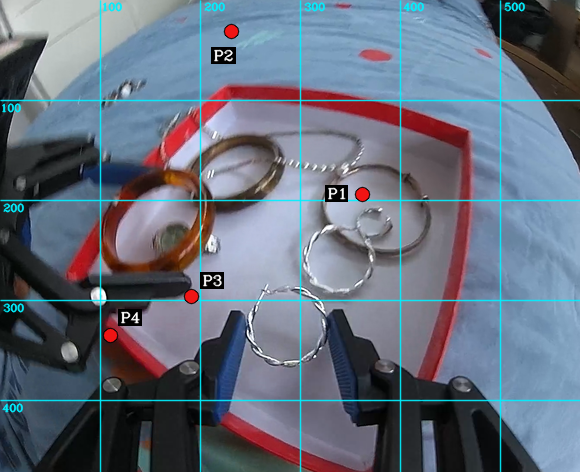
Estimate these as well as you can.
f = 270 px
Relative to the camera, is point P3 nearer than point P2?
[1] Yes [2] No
1
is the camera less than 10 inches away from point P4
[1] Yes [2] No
1
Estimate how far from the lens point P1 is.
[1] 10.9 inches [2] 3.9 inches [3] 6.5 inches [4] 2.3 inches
3
